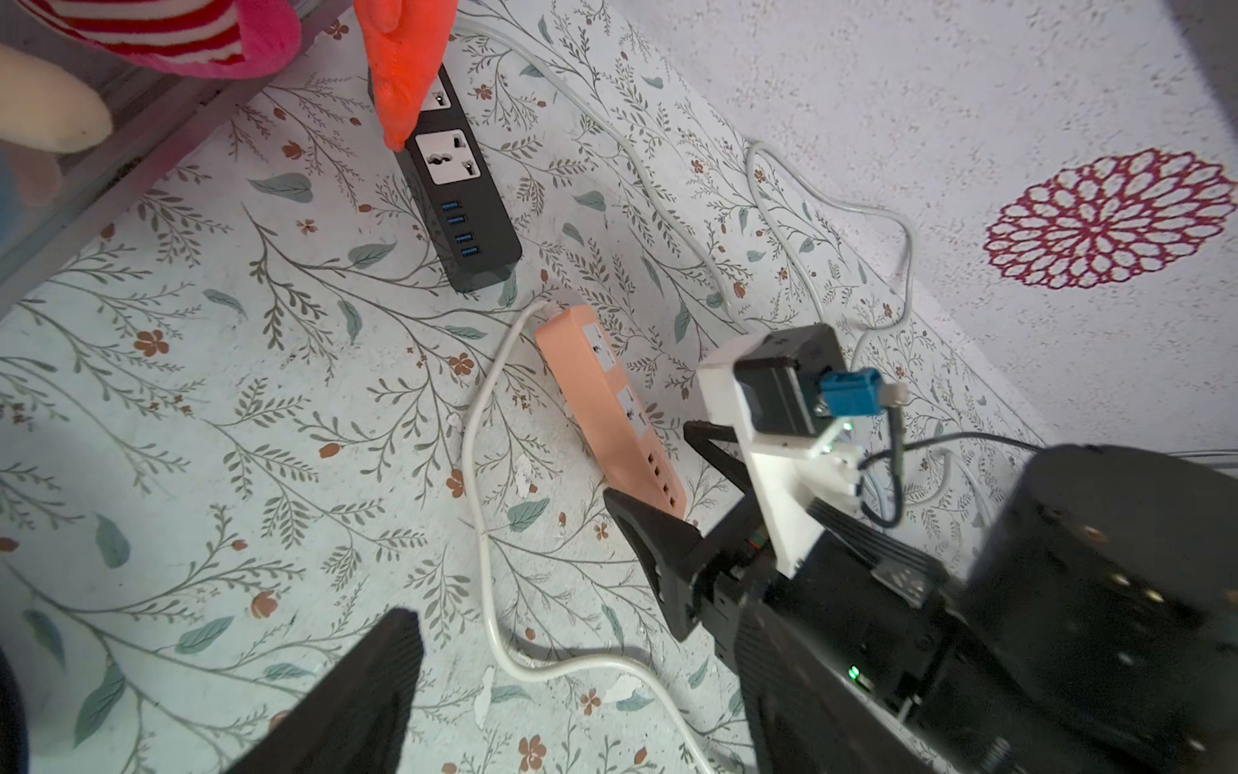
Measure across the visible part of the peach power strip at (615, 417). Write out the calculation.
Real size ~ 4.5 cm
Opposite edges: (584, 434), (641, 405)
Size in pixels = sqrt((641 - 584)**2 + (434 - 405)**2) = 64 px
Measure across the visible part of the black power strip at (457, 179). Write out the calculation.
Real size ~ 5.3 cm
Opposite edges: (414, 198), (486, 168)
Size in pixels = sqrt((486 - 414)**2 + (198 - 168)**2) = 78 px
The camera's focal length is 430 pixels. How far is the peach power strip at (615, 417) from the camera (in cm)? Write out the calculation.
Distance = focal length * real size / size in pixels = 430 * 4.5 / 64 = 30.2 cm
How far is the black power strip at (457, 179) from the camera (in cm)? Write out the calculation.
Distance = focal length * real size / size in pixels = 430 * 5.3 / 78 = 29.2 cm
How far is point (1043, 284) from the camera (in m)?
0.525
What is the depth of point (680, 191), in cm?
41.7
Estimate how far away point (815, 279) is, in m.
0.473
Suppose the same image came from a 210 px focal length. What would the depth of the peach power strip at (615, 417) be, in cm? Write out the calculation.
Distance = focal length * real size / size in pixels = 210 * 4.5 / 64 = 14.8 cm
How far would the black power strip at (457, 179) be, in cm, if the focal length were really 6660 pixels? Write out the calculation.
Distance = focal length * real size / size in pixels = 6660 * 5.3 / 78 = 452.5 cm
